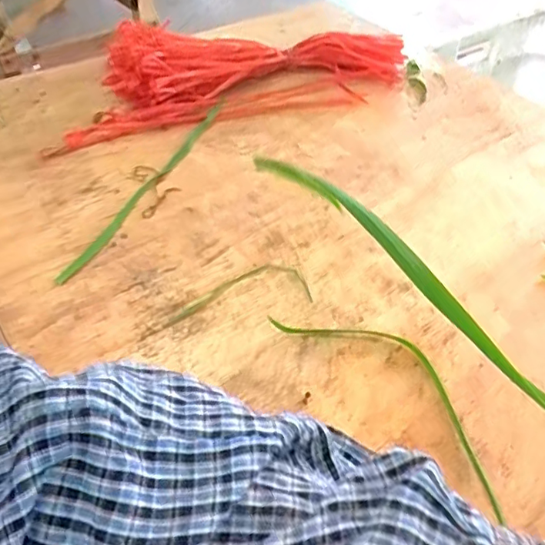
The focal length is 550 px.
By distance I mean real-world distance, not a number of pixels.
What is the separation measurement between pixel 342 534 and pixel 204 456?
4.8cm

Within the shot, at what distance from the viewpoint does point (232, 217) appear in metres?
0.468

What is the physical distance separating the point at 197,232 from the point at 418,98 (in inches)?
13.07

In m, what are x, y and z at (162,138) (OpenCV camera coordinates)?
(-0.110, -0.133, 0.545)

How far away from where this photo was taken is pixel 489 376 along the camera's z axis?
1.205 ft

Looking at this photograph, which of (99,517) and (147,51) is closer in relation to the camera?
(99,517)

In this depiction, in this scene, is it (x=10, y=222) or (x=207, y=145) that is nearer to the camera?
(x=10, y=222)

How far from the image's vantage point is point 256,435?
17.6 centimetres

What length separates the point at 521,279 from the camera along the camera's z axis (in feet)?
1.432

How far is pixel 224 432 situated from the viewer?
17.6 centimetres

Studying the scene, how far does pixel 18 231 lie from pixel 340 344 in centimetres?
27.3

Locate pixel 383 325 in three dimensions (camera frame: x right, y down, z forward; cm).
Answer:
(8.0, 3.9, 39.4)

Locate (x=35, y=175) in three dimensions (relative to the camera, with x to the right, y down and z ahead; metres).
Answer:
(-0.207, -0.085, 0.477)

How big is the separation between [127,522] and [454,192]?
43.7 cm

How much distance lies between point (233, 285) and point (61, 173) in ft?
0.655

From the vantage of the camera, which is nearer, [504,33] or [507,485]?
[507,485]

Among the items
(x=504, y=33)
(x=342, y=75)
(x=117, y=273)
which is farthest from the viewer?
(x=504, y=33)

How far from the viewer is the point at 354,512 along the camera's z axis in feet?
0.547

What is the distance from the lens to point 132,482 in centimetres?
15.7

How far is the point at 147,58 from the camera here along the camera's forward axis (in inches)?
20.34

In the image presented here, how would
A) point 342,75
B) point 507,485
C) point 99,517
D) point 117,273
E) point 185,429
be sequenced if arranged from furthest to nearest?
point 342,75 > point 117,273 > point 507,485 > point 185,429 > point 99,517

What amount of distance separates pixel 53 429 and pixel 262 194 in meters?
0.352

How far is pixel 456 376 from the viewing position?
1.203 ft
